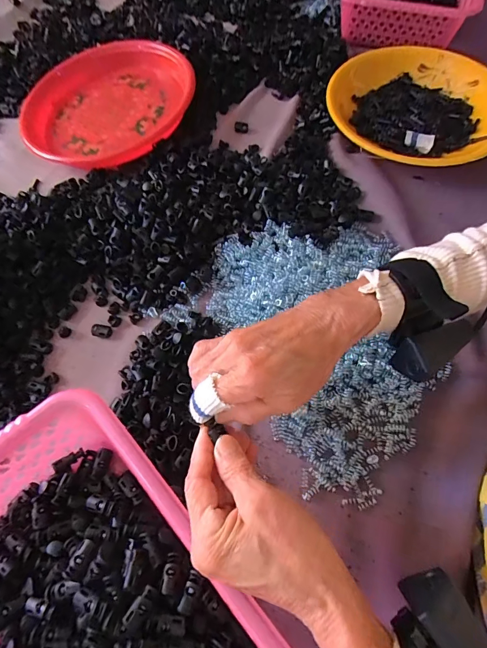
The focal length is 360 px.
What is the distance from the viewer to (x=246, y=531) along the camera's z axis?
0.20m

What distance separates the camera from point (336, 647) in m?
0.19

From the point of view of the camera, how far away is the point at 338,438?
0.34 metres

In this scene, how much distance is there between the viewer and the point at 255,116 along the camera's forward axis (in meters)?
0.54

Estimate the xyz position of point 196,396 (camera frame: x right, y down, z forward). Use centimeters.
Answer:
(-3.3, 5.1, 25.2)

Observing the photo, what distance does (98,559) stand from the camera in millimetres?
272

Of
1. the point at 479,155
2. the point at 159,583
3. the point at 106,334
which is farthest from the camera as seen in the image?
the point at 479,155

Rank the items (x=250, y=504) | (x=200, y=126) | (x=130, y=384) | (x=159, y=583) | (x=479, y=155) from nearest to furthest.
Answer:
1. (x=250, y=504)
2. (x=159, y=583)
3. (x=130, y=384)
4. (x=479, y=155)
5. (x=200, y=126)

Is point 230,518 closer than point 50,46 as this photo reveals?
Yes

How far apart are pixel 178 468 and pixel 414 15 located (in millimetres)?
702

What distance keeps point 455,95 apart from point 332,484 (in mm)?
582

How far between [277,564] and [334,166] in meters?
0.46

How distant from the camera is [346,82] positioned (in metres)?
0.51

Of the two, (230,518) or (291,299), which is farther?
(291,299)

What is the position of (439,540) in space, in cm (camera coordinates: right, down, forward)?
(15.8, 17.5, 29.2)

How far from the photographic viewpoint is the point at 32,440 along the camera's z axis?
0.30 meters

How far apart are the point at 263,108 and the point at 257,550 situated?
57.5 cm

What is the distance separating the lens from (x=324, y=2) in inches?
24.93

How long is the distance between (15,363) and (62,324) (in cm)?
6.1

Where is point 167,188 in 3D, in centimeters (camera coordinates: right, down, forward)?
(-9.2, -16.5, 43.8)

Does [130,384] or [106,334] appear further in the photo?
[106,334]

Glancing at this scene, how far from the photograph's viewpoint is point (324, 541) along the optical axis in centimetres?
21.2

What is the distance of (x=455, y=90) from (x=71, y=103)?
0.59 m
